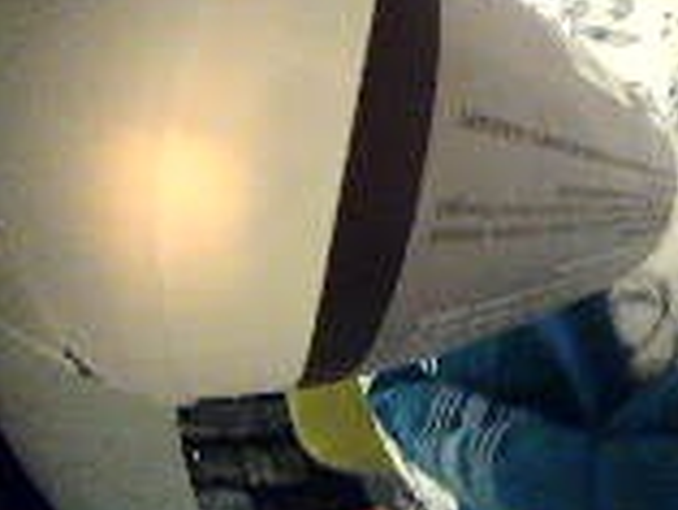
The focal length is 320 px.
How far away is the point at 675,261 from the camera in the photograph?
11.5 cm

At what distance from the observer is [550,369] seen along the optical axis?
0.606ft

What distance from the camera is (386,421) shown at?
0.29m

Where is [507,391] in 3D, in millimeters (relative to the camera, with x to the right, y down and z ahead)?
(99, 98, 203)

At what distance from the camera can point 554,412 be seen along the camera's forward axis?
16.6 centimetres

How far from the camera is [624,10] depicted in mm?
115

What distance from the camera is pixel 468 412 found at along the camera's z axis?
203 mm

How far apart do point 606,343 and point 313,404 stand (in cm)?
108.4

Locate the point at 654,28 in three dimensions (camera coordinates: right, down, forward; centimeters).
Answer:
(18.1, -13.3, 9.7)

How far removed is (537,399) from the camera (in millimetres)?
181

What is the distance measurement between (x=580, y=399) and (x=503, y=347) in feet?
0.26

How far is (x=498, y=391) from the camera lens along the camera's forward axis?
20.8cm

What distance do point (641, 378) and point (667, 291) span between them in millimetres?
59

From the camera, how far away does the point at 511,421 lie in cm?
17.7

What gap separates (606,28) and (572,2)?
5.3 cm

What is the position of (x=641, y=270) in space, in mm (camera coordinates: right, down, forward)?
(166, 23, 137)
